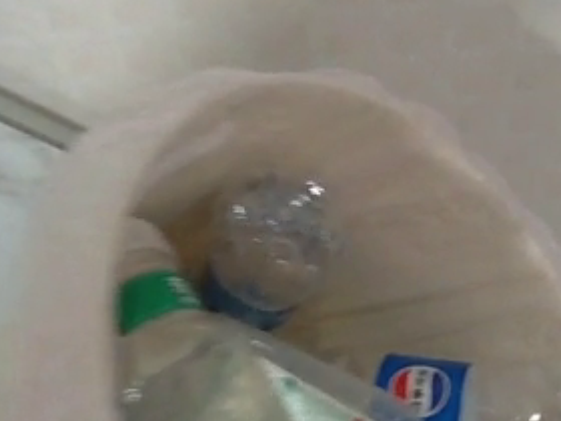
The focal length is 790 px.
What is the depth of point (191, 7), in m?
0.530
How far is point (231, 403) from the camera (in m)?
0.286
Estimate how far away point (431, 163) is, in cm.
37.9
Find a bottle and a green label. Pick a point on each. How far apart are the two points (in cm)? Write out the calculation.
Bottle: at (275, 241), depth ≈ 34.3 cm
Green label: at (151, 295), depth ≈ 27.8 cm
Gap across the image ≈ 4.5 cm
Depth gap = 34.3 − 27.8 = 6.5 cm
Distance = √(gap across the image² + depth gap²) = √(4.5² + 6.5²) = 7.9 cm
